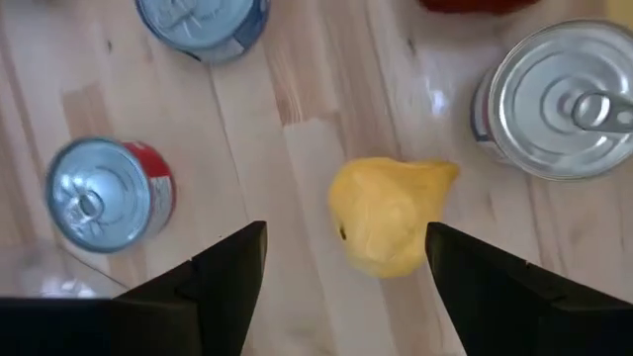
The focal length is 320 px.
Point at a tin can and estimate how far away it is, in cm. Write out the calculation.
Pixel: (111, 197)
Edge pixels: (45, 195), (174, 195)
Apparent span = 174 - 45 = 129 px
Physical span ≈ 9.2 cm
Depth = focal length * physical span / apparent span = 320 * 9.2 / 129 = 22.8 cm
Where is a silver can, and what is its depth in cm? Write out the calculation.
Pixel: (548, 95)
Edge pixels: (551, 27), (551, 179)
Apparent span = 179 - 27 = 152 px
Physical span ≈ 8.2 cm
Depth = focal length * physical span / apparent span = 320 * 8.2 / 152 = 17.3 cm
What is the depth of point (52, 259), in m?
0.279
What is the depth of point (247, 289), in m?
0.086
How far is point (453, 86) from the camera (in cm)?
21.9
